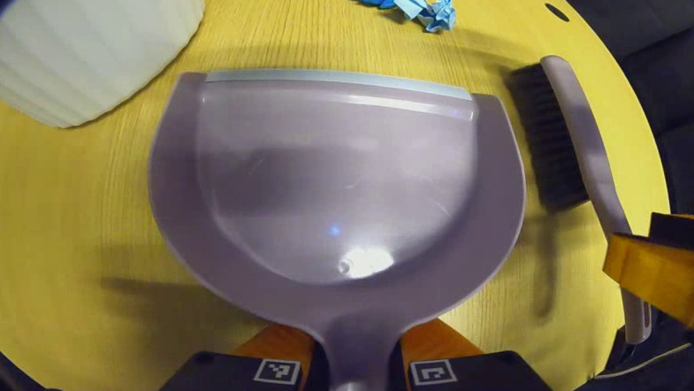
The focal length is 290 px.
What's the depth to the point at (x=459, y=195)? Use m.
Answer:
Looks like 0.161 m.
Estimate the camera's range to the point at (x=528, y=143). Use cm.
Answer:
Around 19.1 cm.
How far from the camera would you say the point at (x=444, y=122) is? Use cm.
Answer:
Roughly 17.0 cm.
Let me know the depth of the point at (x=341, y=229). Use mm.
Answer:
It's 152 mm away.
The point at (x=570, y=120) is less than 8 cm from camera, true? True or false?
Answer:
false
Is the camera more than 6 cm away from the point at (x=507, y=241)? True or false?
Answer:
true
